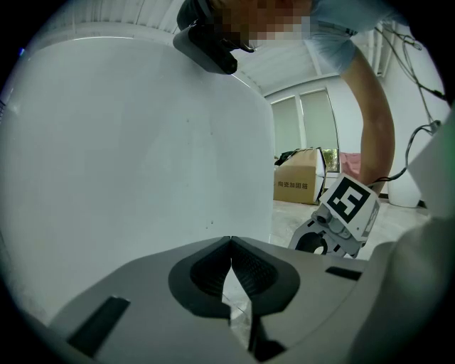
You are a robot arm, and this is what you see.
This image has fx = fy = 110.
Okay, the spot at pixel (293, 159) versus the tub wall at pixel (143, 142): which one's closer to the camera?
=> tub wall at pixel (143, 142)
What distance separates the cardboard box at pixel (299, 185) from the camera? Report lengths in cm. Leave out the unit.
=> 113.5
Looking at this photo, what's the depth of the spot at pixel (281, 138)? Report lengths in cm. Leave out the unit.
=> 272.3
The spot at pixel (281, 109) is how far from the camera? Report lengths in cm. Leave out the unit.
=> 256.2
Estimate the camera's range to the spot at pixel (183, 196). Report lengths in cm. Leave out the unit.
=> 17.0
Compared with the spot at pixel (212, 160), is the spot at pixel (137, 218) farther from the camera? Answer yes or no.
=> No
